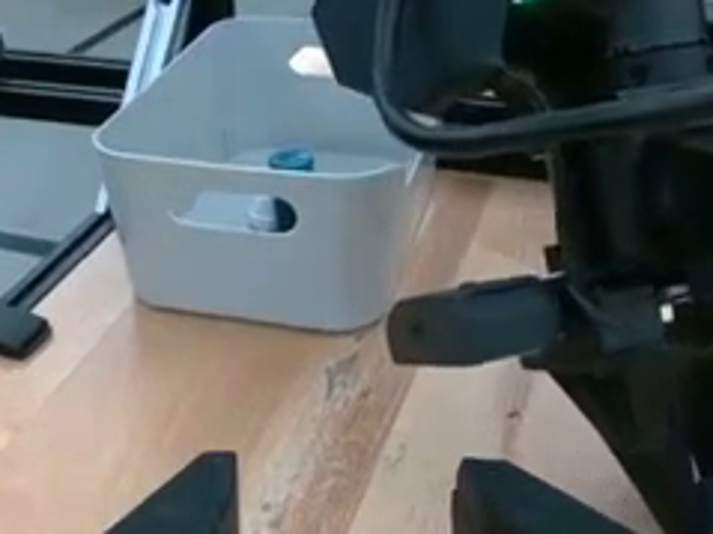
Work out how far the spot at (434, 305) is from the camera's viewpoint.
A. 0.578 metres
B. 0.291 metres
B.
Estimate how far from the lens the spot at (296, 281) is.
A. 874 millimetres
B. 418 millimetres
B.
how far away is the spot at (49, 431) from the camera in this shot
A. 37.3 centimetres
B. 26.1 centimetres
A.
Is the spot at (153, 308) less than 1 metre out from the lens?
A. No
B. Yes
B.
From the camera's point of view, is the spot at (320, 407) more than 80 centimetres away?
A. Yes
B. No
B.
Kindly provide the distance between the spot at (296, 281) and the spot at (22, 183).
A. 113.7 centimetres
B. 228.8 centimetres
B.
